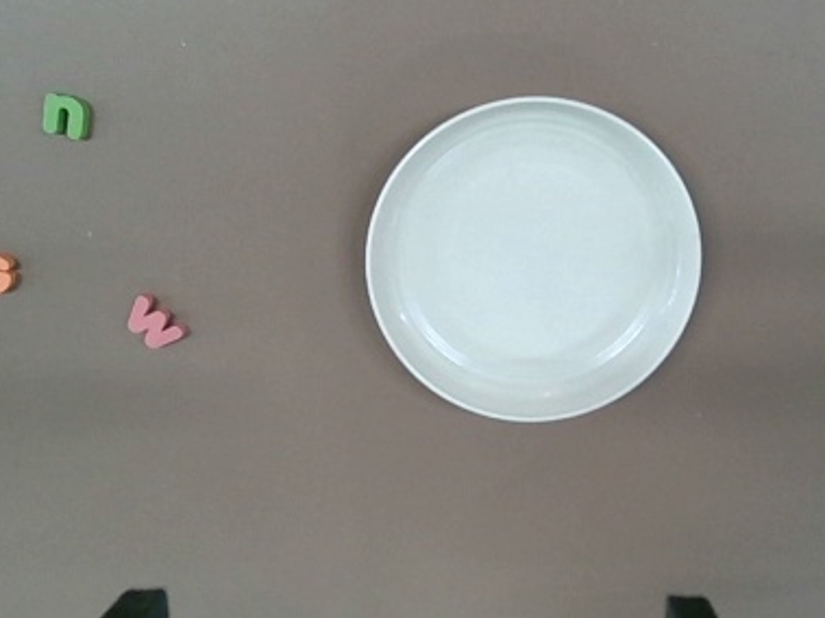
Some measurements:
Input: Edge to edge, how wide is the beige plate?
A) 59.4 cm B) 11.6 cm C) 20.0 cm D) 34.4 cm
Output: C
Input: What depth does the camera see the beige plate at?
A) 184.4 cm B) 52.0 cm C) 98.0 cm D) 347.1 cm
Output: B
